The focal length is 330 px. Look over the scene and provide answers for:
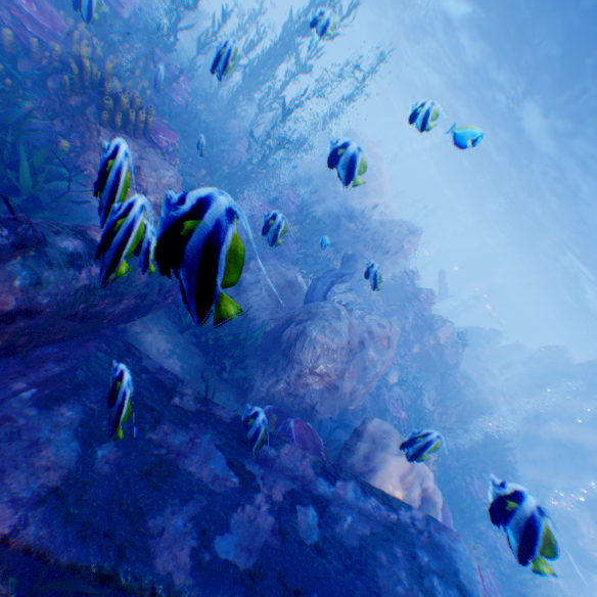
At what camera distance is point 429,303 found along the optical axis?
15.8 metres

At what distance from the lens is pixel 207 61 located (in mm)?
15274

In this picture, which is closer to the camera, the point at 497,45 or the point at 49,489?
the point at 49,489

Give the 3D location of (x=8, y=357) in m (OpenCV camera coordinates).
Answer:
(-3.13, 0.64, 3.48)

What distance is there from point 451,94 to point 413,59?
5917 millimetres

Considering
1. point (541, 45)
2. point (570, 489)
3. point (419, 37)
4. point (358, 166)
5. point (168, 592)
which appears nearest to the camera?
point (168, 592)

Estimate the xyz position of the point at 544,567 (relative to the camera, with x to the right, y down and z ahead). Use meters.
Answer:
(1.91, 2.10, 2.55)

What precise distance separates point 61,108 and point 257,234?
22.8ft

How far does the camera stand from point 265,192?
1361cm

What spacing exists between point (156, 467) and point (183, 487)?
0.36 metres

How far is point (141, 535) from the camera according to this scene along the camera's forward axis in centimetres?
287

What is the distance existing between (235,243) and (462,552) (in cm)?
512

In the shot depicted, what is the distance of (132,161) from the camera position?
2051 millimetres

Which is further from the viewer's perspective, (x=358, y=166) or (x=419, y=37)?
(x=419, y=37)

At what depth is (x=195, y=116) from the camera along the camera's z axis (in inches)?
433

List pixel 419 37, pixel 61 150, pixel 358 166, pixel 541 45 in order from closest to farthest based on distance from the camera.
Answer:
1. pixel 358 166
2. pixel 61 150
3. pixel 541 45
4. pixel 419 37

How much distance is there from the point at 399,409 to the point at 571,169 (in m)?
17.5

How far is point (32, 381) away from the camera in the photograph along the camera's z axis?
347 centimetres

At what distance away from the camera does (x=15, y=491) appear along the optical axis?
2.64m

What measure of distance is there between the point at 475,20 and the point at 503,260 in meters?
43.8

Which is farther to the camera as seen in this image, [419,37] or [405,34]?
[405,34]

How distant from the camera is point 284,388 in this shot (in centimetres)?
697

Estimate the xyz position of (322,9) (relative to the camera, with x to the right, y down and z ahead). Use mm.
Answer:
(395, -4824, 5524)
